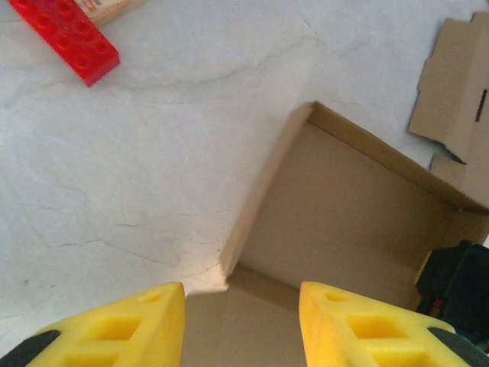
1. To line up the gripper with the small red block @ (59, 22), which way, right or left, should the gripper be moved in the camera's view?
Left.
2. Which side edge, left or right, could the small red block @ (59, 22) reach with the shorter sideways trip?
Left.
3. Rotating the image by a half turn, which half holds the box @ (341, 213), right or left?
Left.
